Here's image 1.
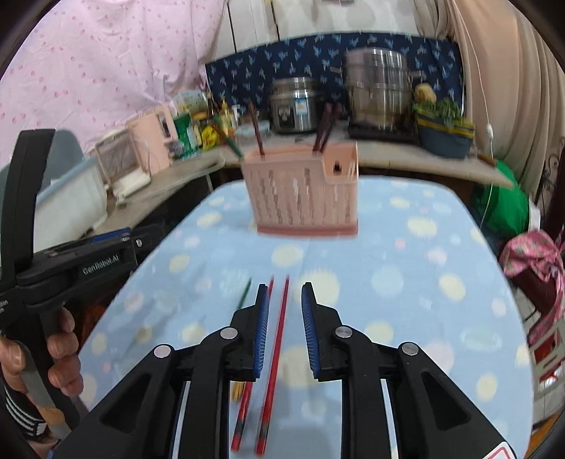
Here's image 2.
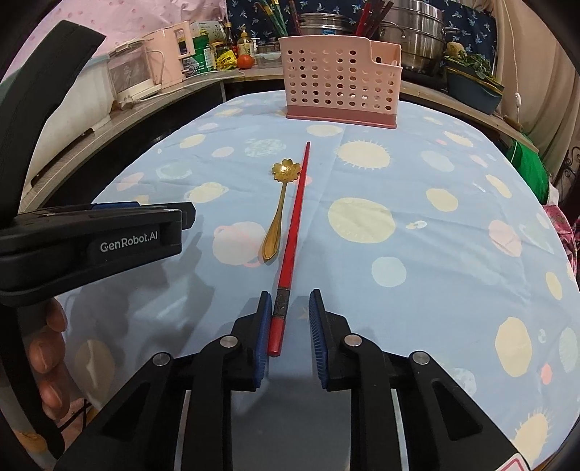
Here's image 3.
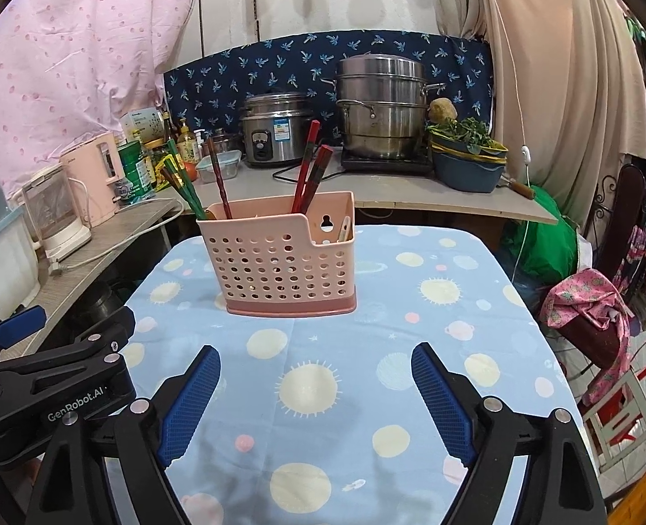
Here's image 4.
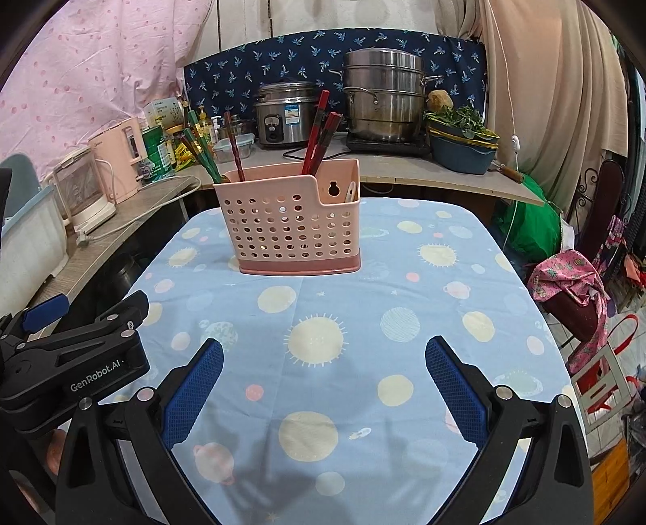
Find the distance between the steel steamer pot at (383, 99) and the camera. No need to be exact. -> 608 millimeters
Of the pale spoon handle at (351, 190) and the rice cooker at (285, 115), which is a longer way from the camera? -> the rice cooker
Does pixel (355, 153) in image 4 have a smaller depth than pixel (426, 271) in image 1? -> no
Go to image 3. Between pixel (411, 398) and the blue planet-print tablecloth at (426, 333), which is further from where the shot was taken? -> the blue planet-print tablecloth at (426, 333)
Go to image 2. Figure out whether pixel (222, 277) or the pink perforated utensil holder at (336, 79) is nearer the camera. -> pixel (222, 277)
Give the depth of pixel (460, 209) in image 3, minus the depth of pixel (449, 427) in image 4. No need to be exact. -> 418 millimeters
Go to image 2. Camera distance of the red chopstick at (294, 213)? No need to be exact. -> 177 millimeters
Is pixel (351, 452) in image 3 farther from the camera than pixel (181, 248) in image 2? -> yes
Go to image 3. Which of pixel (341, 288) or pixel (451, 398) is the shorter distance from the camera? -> pixel (451, 398)
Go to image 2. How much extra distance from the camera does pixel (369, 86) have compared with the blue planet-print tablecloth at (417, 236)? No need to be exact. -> 103 millimeters
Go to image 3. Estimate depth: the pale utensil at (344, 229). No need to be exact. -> 354 millimeters
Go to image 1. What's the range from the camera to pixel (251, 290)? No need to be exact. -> 307 millimeters
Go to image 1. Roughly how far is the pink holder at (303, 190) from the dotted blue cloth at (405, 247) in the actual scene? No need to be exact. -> 191 millimeters
